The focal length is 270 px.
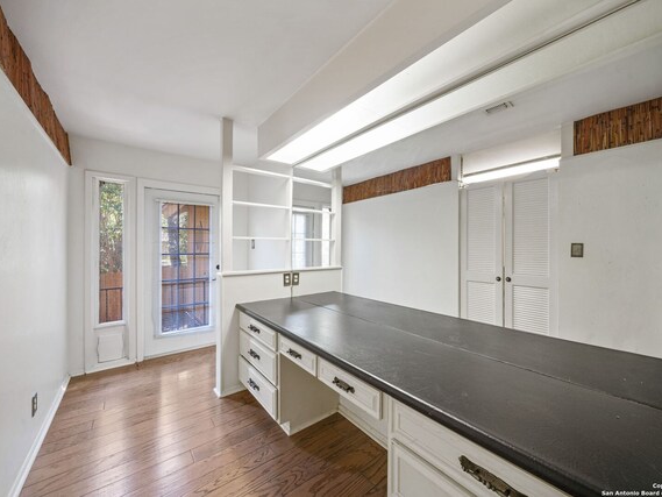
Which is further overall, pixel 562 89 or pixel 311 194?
pixel 311 194

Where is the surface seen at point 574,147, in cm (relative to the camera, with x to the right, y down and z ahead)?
(203, -84, 228)

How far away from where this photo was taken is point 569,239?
7.50 ft

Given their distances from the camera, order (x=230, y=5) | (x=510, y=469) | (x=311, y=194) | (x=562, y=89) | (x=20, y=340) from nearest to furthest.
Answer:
(x=510, y=469) < (x=230, y=5) < (x=20, y=340) < (x=562, y=89) < (x=311, y=194)

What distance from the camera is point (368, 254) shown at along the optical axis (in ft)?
13.7

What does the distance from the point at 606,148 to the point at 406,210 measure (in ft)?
6.21

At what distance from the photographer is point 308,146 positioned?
2095 millimetres

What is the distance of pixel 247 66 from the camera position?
165 cm

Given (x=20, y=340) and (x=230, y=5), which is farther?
(x=20, y=340)

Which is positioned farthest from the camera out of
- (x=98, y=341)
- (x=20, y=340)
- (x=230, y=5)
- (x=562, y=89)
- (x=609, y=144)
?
(x=98, y=341)

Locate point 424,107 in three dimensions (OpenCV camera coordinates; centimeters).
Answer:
(49, -75, 145)

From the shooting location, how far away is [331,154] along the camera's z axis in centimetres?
221

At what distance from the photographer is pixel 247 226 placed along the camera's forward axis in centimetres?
396

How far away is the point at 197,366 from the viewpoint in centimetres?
297

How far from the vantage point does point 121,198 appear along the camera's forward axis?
2986 mm

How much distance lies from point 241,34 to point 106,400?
2887 millimetres

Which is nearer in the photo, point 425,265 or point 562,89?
point 562,89

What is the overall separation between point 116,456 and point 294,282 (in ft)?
5.47

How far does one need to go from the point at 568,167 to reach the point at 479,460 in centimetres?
256

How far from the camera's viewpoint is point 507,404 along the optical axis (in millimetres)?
814

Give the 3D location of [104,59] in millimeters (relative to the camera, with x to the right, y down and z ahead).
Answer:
(-1332, -1108, 1590)

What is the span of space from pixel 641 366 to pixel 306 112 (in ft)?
6.76

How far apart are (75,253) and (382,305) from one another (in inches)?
119
